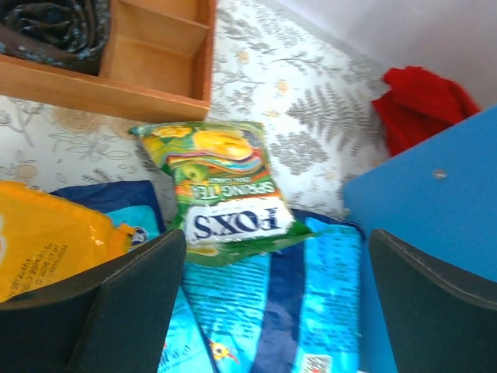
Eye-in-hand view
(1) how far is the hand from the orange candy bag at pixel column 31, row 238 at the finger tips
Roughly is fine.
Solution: 13 centimetres
